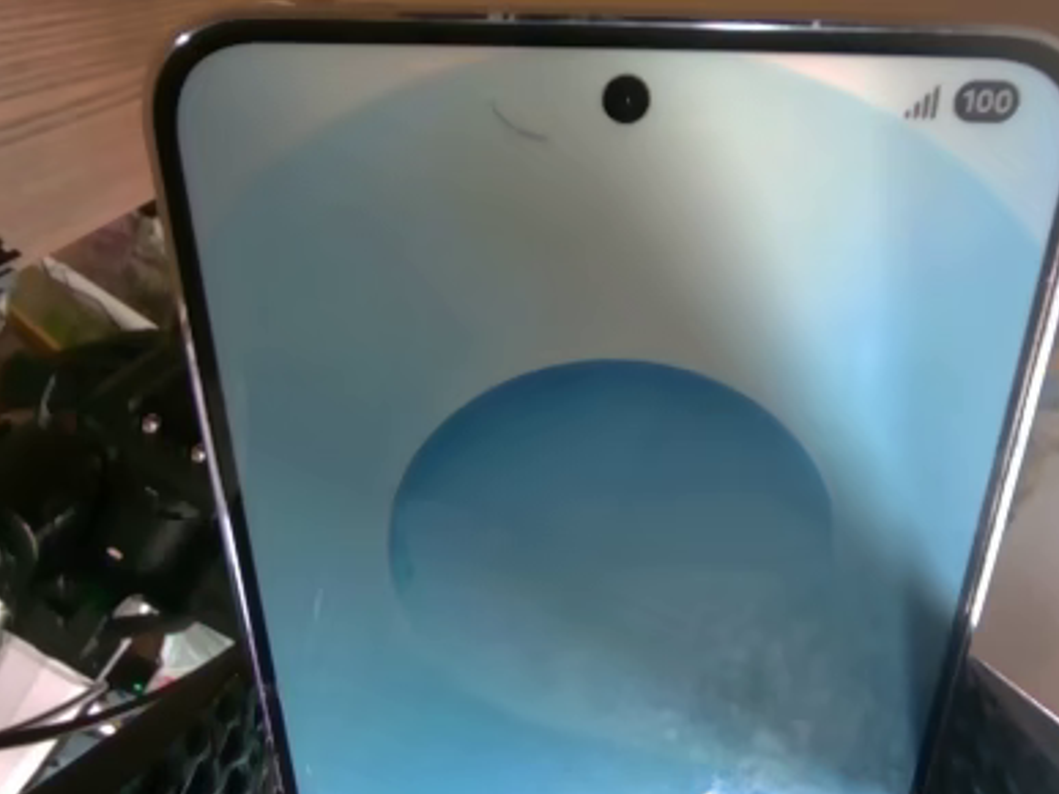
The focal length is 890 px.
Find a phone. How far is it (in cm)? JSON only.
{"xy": [622, 269], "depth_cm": 7.1}
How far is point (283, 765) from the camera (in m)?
0.09
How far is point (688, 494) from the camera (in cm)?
7.9
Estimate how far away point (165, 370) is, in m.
0.34
